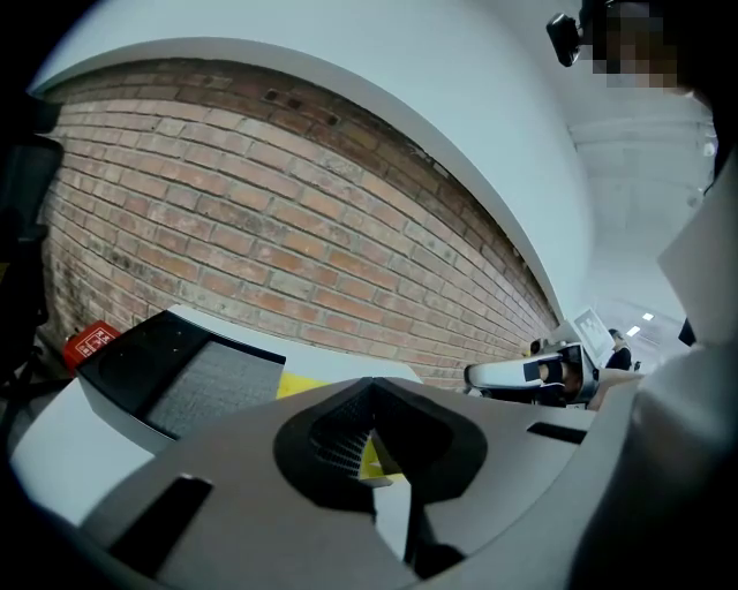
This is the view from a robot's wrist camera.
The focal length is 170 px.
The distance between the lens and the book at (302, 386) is 30.7 centimetres.
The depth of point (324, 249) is 45.0 centimetres.
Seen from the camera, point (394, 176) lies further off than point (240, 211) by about 10.5 centimetres.
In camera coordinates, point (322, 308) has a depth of 49.1 centimetres.
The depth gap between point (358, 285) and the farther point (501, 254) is 19.6 centimetres.
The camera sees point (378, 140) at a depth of 40.6 centimetres.
